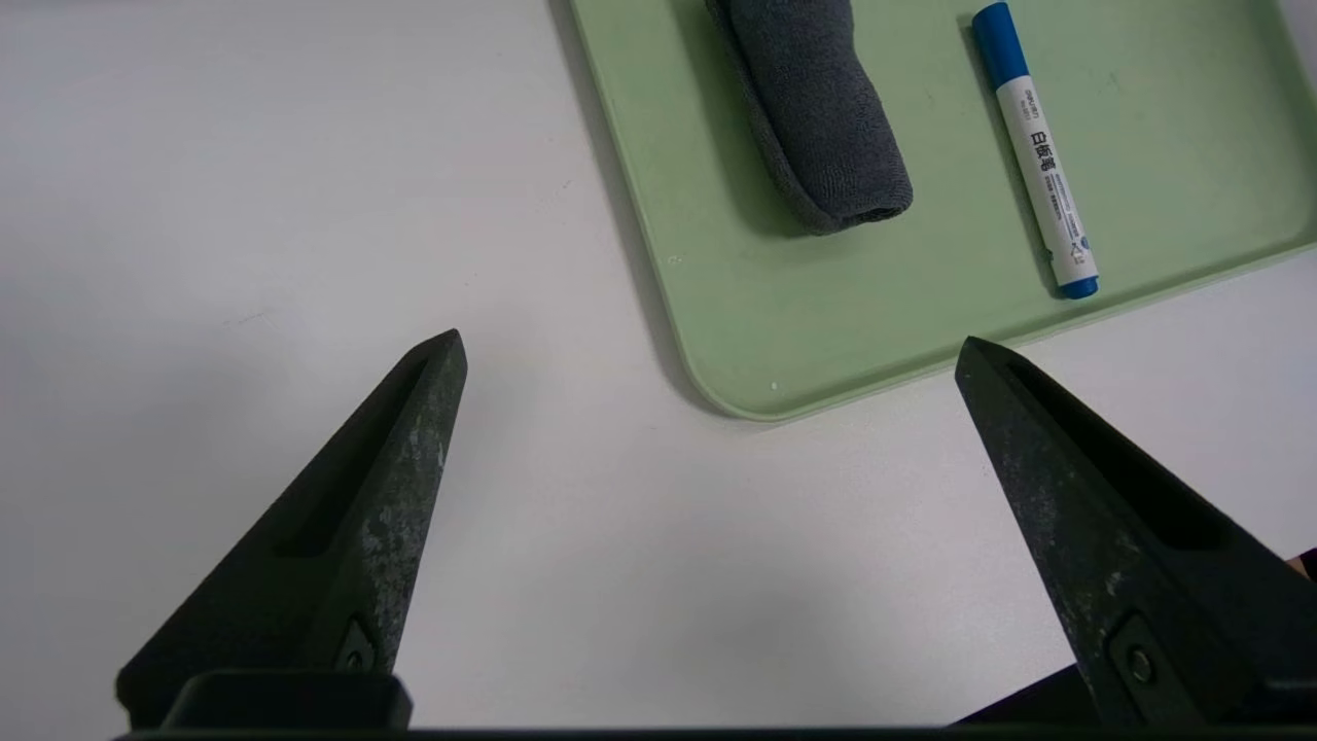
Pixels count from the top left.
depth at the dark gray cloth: 25.3cm
